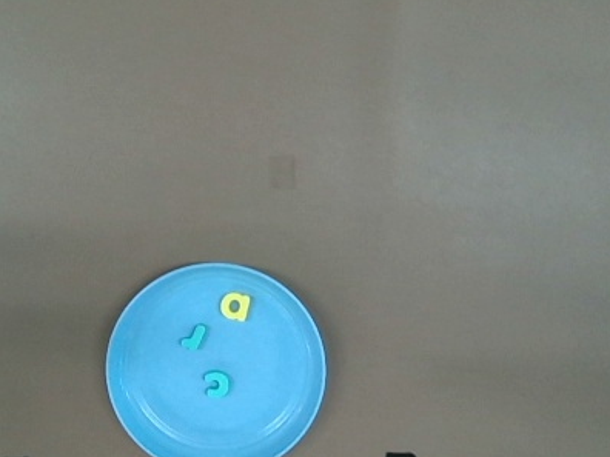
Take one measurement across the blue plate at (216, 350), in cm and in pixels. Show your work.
True span ≈ 19.7 cm
Edge pixels: (107, 370), (325, 370)
Span in pixels = 325 - 107 = 218 px
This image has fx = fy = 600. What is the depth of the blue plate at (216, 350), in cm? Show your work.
Depth = focal length * true span / span in pixels = 600 * 19.7 / 218 = 54.2 cm
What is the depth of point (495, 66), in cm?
53.3
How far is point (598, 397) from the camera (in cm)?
56.7
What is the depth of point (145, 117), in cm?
53.7
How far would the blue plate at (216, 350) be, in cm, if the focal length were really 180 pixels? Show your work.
Depth = focal length * true span / span in pixels = 180 * 19.7 / 218 = 16.3 cm
